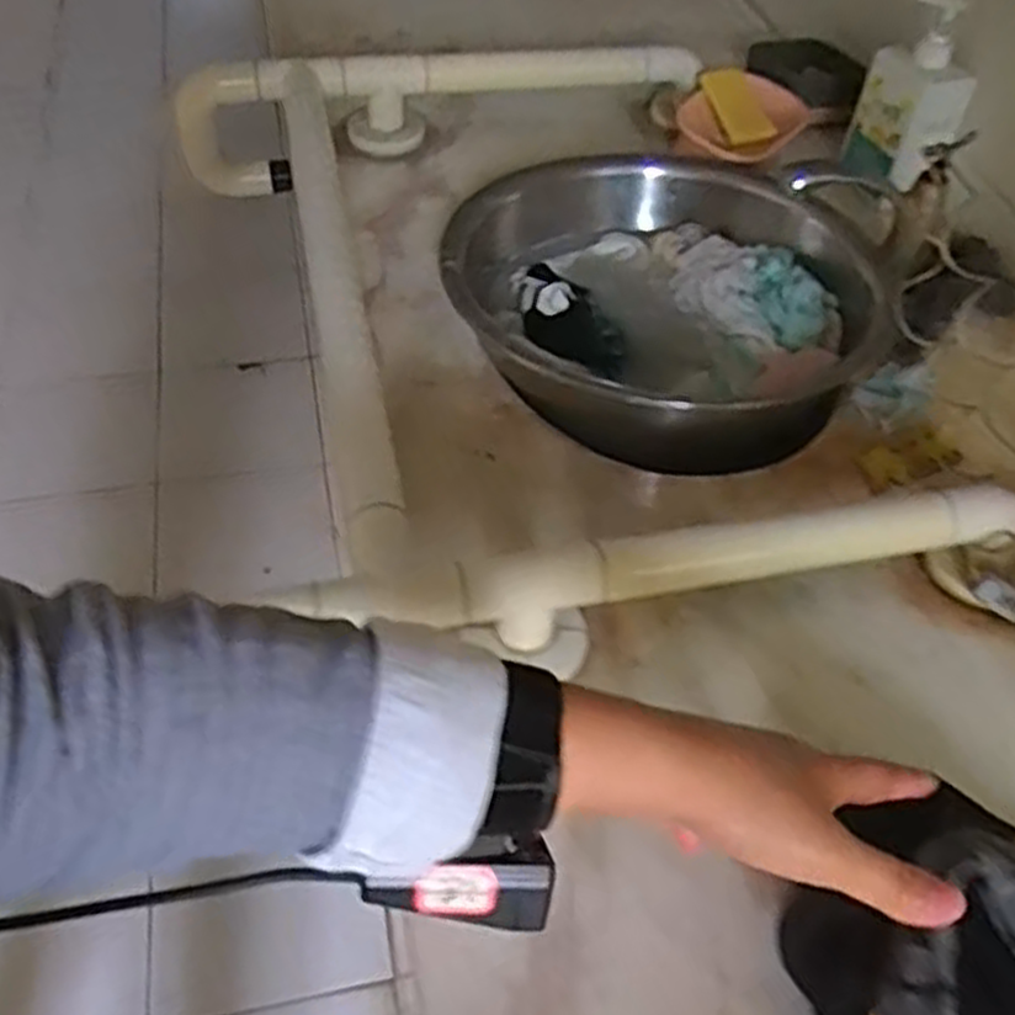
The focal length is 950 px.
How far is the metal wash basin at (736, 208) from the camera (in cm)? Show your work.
Opposite edges: (457, 312), (893, 312)
True size ≈ 35.1 cm
Size in the image = 893 − 457 = 436 px
Distance = focal length × true size ÷ size in the image = 950 × 35.1 ÷ 436 = 76.5 cm
